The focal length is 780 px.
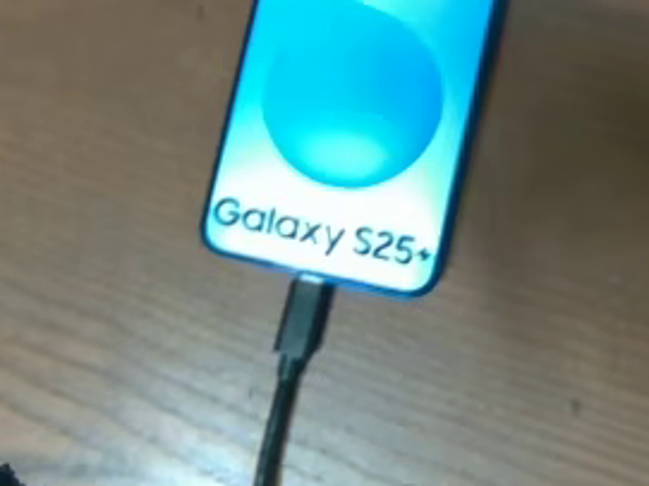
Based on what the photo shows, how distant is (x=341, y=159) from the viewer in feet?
0.773

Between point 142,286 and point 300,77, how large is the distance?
83 millimetres

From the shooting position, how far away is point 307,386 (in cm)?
24.2

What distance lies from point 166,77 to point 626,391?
17.4 centimetres

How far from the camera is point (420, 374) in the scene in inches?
9.26

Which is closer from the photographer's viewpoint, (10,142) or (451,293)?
(451,293)

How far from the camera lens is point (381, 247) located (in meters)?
0.232

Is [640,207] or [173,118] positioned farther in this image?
[173,118]

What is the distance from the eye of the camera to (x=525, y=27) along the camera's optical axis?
0.778ft

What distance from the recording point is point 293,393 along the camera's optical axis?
24.2 centimetres

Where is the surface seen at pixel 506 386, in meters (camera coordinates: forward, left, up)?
(0.230, -0.055, -0.043)

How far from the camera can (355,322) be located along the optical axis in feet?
0.788

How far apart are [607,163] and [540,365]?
2.53 inches

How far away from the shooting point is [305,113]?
23.9cm

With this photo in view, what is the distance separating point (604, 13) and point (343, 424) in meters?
0.150

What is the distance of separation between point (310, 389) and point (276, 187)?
0.205 ft

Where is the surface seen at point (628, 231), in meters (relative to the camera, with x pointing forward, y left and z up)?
(0.227, -0.092, 0.004)

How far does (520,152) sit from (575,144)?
0.66 inches

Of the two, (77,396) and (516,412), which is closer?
(516,412)

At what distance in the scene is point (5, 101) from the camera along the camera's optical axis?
0.877 ft

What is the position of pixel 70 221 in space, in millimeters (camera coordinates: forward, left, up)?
(260, 81, 7)
